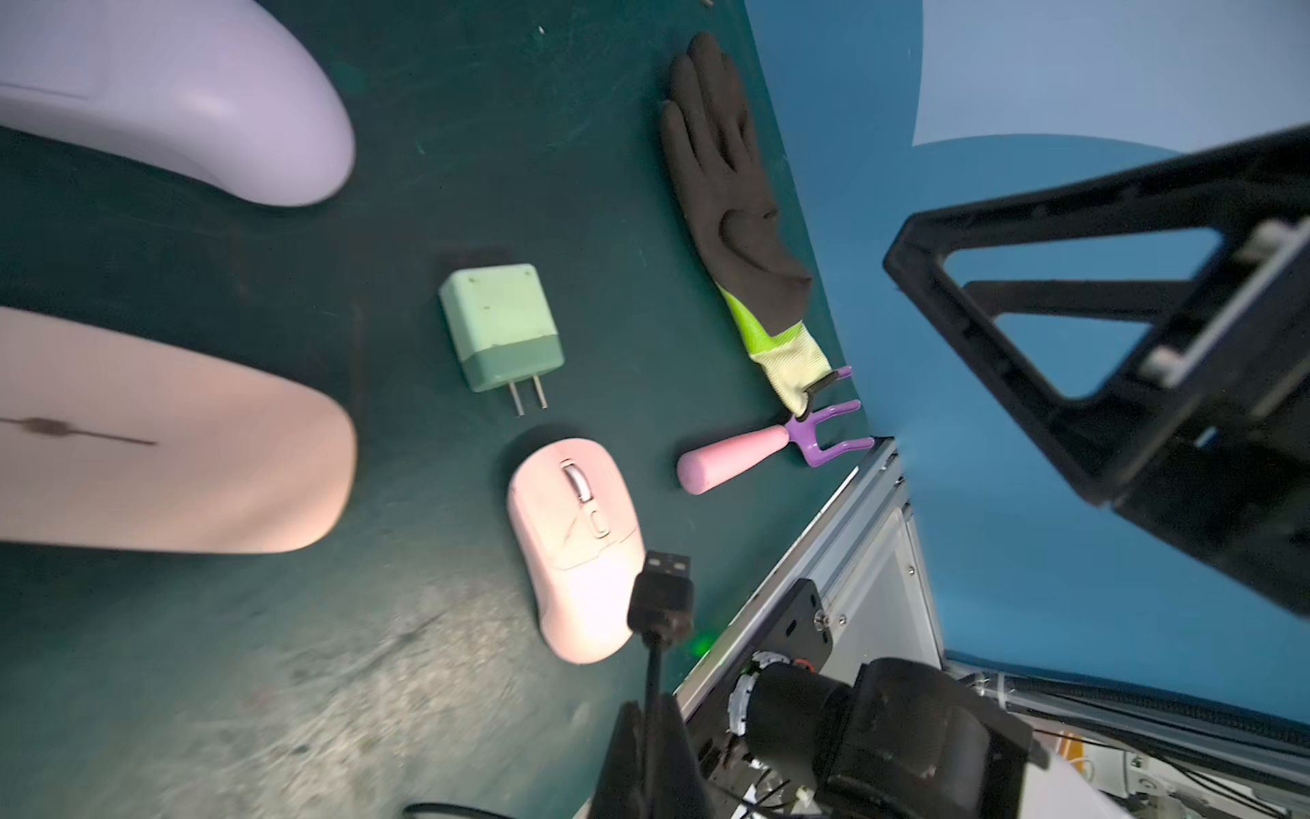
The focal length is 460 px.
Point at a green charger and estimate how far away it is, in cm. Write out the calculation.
Position in the image: (493, 299)
Opposite edges: (456, 353), (554, 323)
Span in the image = √((554 - 456)² + (353 - 323)²) = 102 px
Physical span ≈ 4.5 cm
Distance = focal length × physical span / span in the image = 460 × 4.5 / 102 = 20.3 cm
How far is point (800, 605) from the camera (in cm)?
36.0
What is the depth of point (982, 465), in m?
0.446
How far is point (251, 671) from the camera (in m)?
0.160
